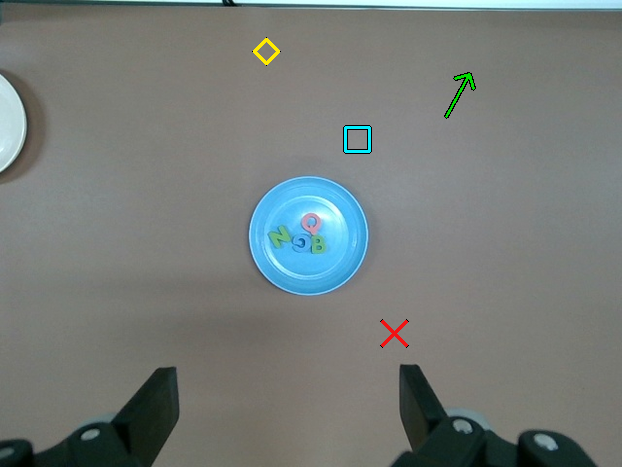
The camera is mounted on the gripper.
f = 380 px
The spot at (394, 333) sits 25.8 inches from the camera.
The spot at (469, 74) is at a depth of 25.3 inches.
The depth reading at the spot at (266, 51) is 25.1 inches.
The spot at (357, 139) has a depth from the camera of 25.3 inches.
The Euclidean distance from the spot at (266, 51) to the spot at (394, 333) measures 21.0 inches.
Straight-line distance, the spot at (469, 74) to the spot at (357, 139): 8.8 inches.
